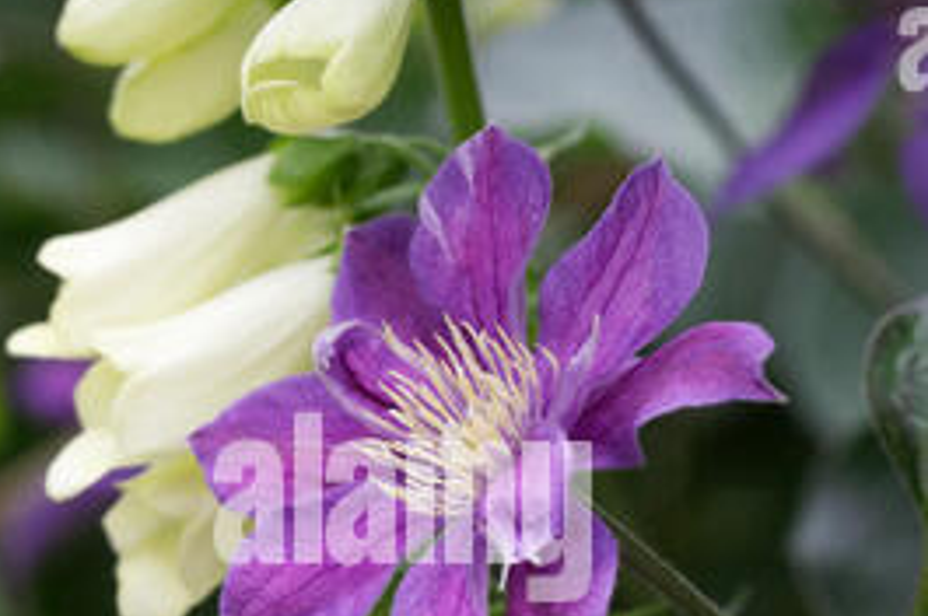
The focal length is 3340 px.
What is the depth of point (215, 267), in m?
0.410
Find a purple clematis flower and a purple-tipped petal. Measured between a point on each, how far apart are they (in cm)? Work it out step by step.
Purple clematis flower: at (474, 435), depth: about 38.9 cm
Purple-tipped petal: at (628, 274), depth: about 36.9 cm
Gap across the image: about 2.4 cm
Depth gap = 38.9 - 36.9 = 2.0 cm
Straight-line distance = sqrt(gap across the image^2 + depth gap^2) = sqrt(2.4^2 + 2.0^2) = 3.1 cm
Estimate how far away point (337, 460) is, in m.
0.388
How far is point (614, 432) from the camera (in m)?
0.367
